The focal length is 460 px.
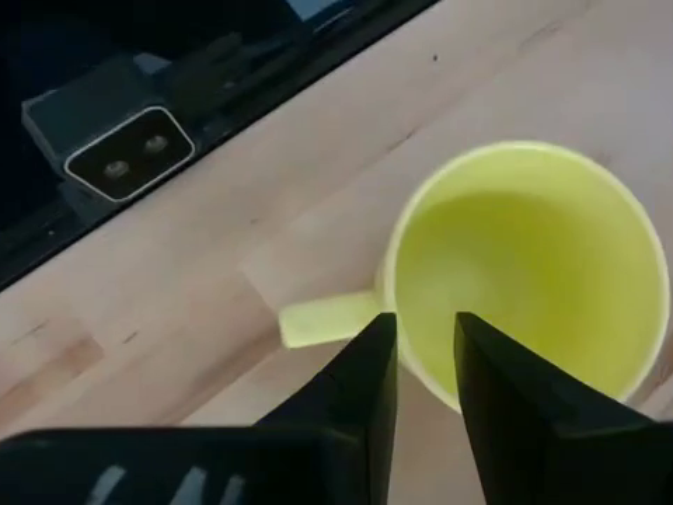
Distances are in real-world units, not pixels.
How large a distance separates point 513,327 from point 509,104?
11.9 cm

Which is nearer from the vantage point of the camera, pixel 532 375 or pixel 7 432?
pixel 532 375

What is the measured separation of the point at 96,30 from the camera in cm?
23.7

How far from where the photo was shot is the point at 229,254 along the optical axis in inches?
8.65

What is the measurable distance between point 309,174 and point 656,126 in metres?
0.19

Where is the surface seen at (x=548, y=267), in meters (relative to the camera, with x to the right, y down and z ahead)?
(0.084, 0.006, 0.170)

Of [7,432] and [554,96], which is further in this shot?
[554,96]

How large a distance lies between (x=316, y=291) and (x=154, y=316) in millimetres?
73

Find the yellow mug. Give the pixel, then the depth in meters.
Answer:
(534, 267), 0.177 meters

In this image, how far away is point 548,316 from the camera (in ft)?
0.56

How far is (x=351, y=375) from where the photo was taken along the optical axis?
0.07 meters

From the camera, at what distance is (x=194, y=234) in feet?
0.73

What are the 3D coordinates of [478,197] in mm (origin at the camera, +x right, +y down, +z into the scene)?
(53, -20, 163)

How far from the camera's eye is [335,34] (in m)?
0.23

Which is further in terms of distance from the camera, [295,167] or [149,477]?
[295,167]

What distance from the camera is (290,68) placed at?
9.11 inches

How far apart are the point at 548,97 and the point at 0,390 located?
0.964 ft

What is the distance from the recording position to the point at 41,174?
0.22m
